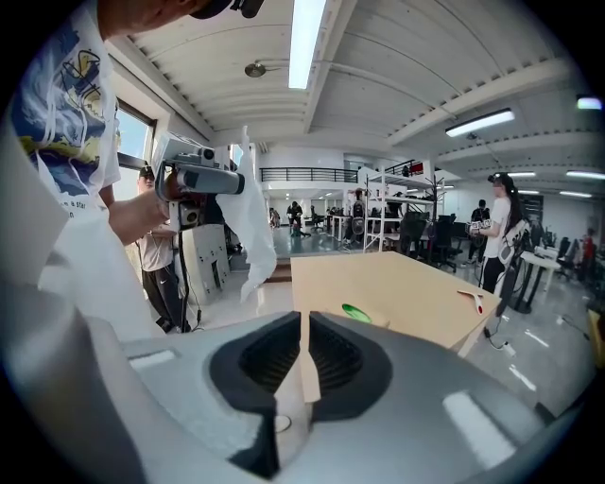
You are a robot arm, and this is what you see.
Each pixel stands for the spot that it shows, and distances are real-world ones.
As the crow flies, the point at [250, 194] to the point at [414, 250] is 273.1 centimetres.
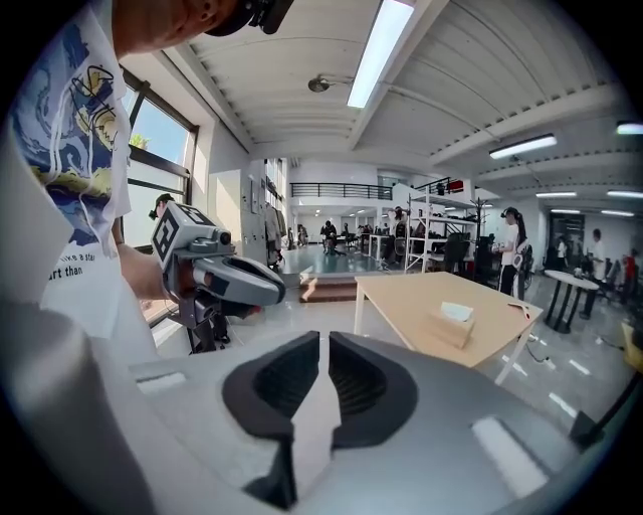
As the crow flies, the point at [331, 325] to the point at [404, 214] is 304.5 centimetres.
